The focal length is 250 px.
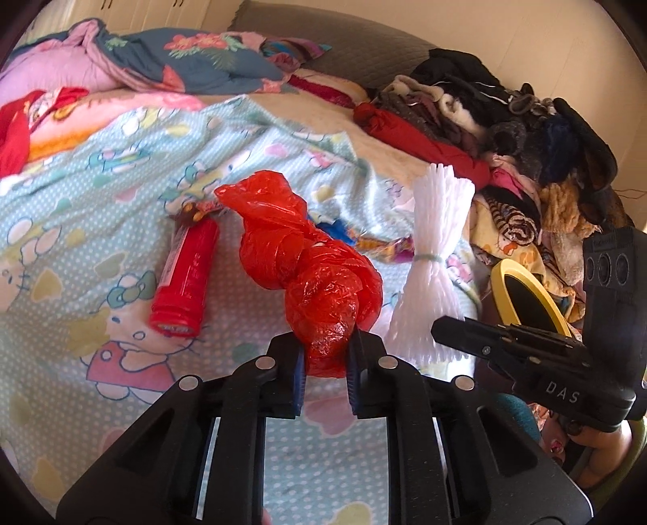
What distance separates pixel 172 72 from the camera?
467 millimetres

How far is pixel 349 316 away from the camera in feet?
0.31

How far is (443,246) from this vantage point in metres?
0.16

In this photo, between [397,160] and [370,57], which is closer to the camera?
[397,160]

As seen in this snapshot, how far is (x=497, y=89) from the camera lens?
0.67 meters

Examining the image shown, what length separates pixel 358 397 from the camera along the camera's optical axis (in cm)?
6.7

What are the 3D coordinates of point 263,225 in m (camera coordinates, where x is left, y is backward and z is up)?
(0.033, -0.133, 0.018)

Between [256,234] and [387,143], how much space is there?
71.8 centimetres

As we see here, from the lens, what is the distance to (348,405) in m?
0.13

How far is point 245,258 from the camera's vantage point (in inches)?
4.99

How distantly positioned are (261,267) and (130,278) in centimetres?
11.2

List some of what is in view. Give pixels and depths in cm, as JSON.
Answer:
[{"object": "red cylindrical tube", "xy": [184, 279], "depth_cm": 13.6}, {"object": "crumpled red plastic bag", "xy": [311, 267], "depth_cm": 10.6}, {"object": "small wrapper", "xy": [194, 212], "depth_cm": 16.6}, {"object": "yellow-rimmed bin", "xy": [526, 299], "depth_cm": 36.9}]

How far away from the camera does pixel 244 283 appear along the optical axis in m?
0.18

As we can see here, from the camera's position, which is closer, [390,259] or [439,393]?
[439,393]

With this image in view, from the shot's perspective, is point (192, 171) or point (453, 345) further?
point (192, 171)

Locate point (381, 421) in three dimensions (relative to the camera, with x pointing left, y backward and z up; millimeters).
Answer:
(-37, -128, -104)

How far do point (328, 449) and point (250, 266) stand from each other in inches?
4.44

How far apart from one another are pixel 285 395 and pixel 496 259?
1.01 m
